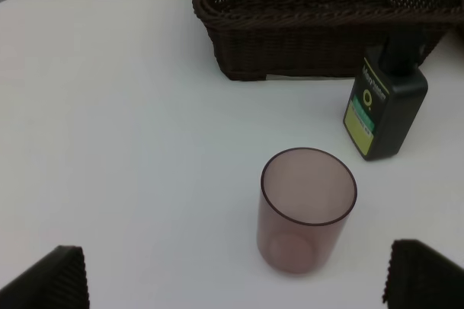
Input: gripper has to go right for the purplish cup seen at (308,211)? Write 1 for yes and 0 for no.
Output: 1
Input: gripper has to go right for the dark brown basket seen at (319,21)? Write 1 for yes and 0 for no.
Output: 1
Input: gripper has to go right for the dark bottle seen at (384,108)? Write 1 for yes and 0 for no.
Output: 1
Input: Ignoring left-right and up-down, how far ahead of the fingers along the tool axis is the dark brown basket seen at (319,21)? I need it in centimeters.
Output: 36.4 centimeters.
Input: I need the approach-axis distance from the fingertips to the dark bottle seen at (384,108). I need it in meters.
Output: 0.282 meters.
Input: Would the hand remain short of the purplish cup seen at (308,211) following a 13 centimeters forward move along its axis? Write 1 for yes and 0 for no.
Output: 1
